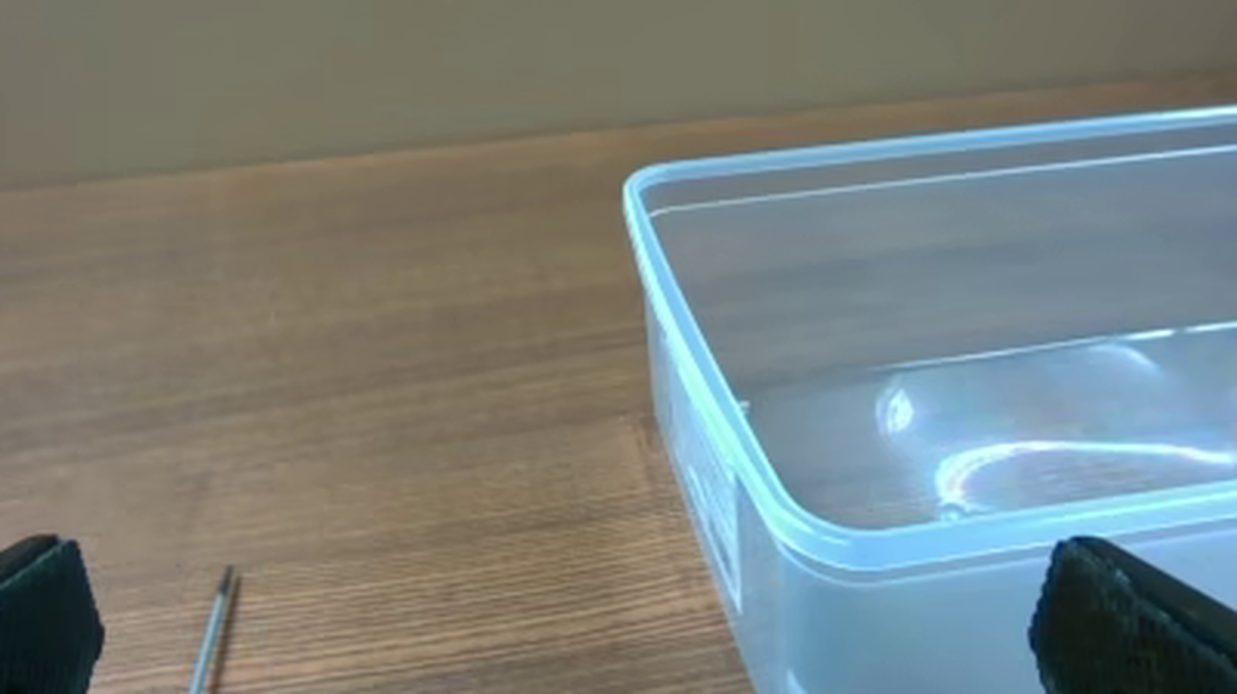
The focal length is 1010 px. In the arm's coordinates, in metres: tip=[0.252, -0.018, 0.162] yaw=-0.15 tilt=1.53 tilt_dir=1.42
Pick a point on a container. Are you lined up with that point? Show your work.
Container: at (1170, 331)
Where the gripper would land, going straight down: below the picture
Offset right in the picture ≈ 0.237 m
Offset up in the picture ≈ 0.265 m
Picture right, in the arm's axes = (cos(yaw), sin(yaw)) = (cos(-0.15), sin(-0.15)) = (0.989, -0.149)
Picture up, in the arm's axes = (-sin(yaw), cos(yaw)) = (0.149, 0.989)
Move = offset right · picture right + offset up · picture up = 0.237 · (0.989, -0.149) + 0.265 · (0.149, 0.989) = (0.274, 0.227) m
Target = tip + move = (0.252, -0.018) + (0.274, 0.227) = (0.526, 0.209) m
Distance to move = √(0.274² + 0.227²) = 0.356 m
Lined up (within 0.02 m)? 0.356 ≥ 0.02, so no
